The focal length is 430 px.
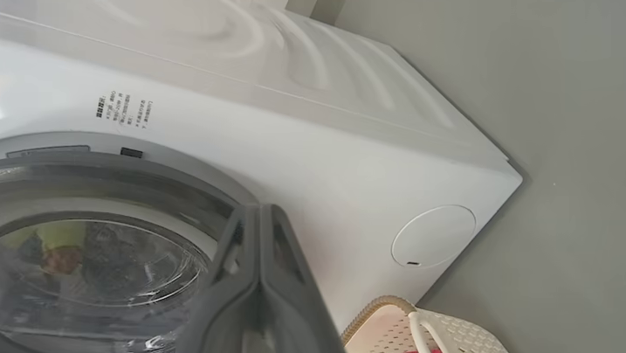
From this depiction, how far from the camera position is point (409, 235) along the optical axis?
51.8cm

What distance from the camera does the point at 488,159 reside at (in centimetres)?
50.7

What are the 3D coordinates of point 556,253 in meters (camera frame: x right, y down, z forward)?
(0.245, 0.077, 0.479)

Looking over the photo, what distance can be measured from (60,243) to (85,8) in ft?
0.807

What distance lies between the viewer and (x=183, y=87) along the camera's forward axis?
35.3 centimetres

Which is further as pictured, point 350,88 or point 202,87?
point 350,88

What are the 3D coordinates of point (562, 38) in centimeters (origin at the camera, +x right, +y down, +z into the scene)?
(27.9, -15.6, 51.2)

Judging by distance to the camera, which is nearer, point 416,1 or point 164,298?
point 164,298

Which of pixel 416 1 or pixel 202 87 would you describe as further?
pixel 416 1

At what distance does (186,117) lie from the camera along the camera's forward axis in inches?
14.18

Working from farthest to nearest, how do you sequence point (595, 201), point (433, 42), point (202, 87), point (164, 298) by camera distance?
point (433, 42) → point (164, 298) → point (595, 201) → point (202, 87)

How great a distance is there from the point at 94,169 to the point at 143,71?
9.2 centimetres

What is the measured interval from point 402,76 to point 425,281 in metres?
0.282

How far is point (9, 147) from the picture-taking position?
1.062 feet

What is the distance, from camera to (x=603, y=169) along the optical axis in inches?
17.73

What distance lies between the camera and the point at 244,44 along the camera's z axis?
0.489 metres

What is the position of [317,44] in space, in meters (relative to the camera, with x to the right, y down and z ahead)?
(0.007, -0.186, 0.600)

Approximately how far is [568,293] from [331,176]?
25.6 centimetres

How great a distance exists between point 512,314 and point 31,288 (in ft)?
1.776

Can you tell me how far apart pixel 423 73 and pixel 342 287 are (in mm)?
362

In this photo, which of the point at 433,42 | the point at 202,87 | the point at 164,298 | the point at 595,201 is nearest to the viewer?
the point at 202,87

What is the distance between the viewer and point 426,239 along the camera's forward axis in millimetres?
531

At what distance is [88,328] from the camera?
1.784 feet
